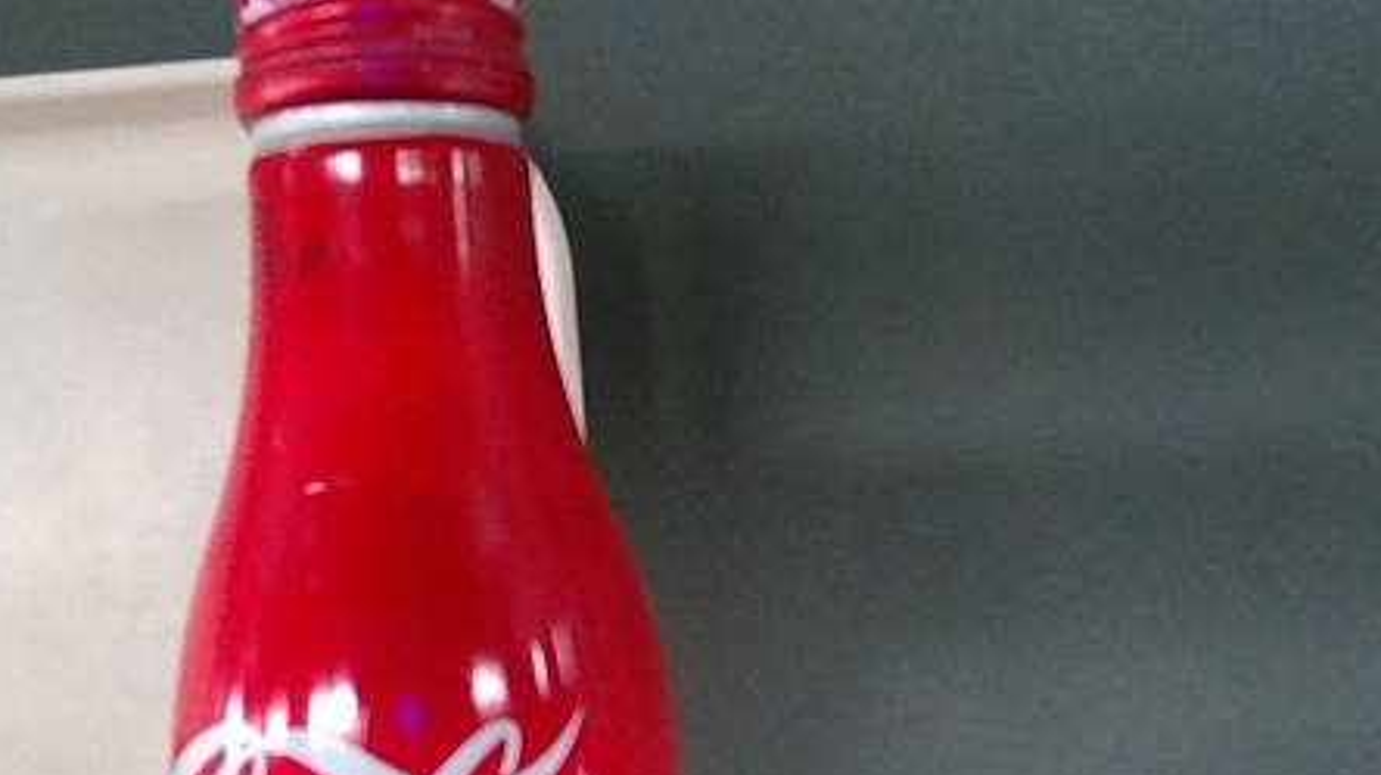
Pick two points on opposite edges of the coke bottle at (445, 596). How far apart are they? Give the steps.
Physical span ≈ 4.1 cm
Opposite edges: (197, 596), (645, 596)
Span in the image = 645 − 197 = 448 px
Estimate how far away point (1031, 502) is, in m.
0.192
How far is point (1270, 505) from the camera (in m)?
0.193
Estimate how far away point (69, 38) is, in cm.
18.4
